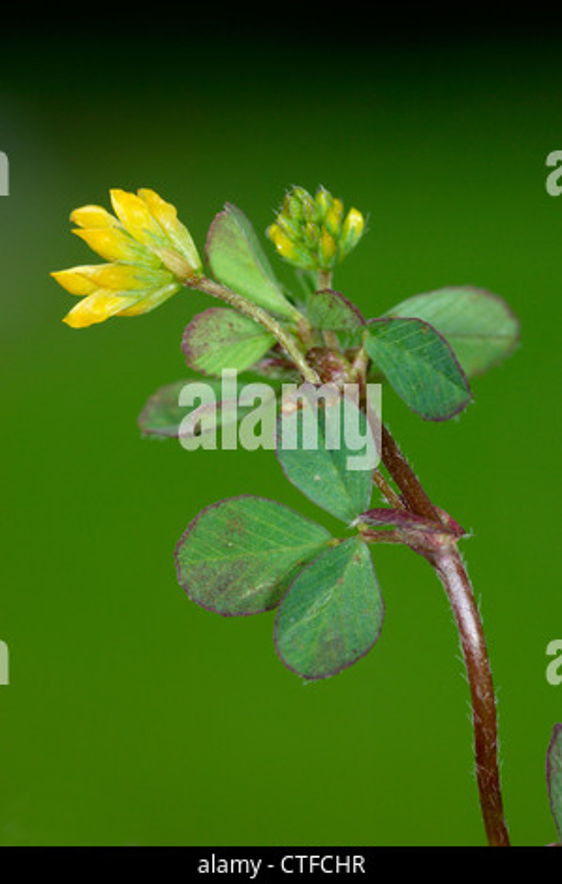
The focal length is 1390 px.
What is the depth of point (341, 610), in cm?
6.6
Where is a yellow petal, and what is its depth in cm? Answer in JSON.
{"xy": [126, 277], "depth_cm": 6.9}
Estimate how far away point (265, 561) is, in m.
0.069
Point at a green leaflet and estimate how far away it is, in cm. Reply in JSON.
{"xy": [245, 553], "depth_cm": 6.9}
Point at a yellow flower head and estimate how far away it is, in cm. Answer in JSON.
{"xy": [128, 256], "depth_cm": 6.9}
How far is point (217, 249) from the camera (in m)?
0.071
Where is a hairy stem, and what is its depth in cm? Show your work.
Pixel: (476, 691)
Endpoints: (450, 544), (502, 845)
Size in pixels = √((502 − 450)² + (845 − 544)²) = 305 px
True size ≈ 1.4 cm
Distance from the camera = focal length × true size ÷ size in pixels = 1390 × 1.4 ÷ 305 = 6.4 cm
